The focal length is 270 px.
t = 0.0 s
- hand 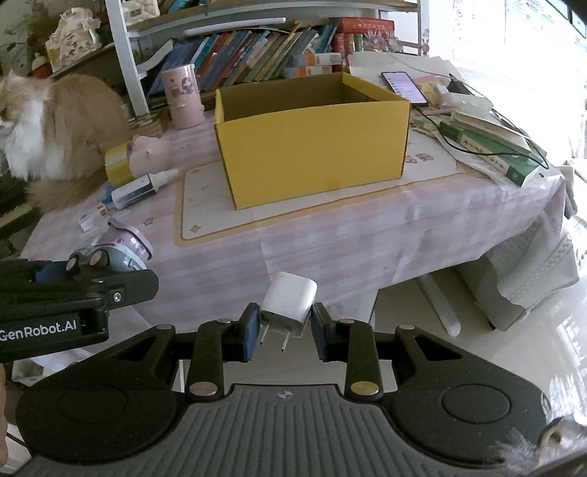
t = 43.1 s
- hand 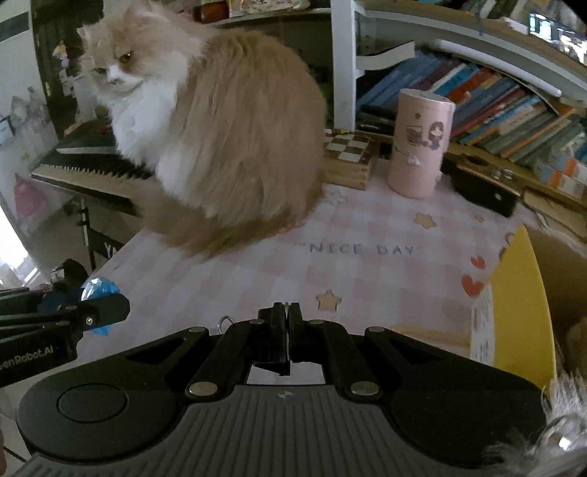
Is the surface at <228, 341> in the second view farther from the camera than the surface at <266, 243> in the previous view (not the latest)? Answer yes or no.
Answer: No.
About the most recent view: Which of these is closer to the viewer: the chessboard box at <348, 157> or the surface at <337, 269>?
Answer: The surface at <337, 269>.
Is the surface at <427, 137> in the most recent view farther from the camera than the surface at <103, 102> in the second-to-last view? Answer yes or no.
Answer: No.
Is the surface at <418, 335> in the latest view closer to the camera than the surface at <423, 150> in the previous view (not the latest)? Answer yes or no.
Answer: Yes.
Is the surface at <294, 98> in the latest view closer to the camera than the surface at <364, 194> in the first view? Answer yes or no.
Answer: Yes.
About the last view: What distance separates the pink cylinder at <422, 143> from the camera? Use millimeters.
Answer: 341 mm.
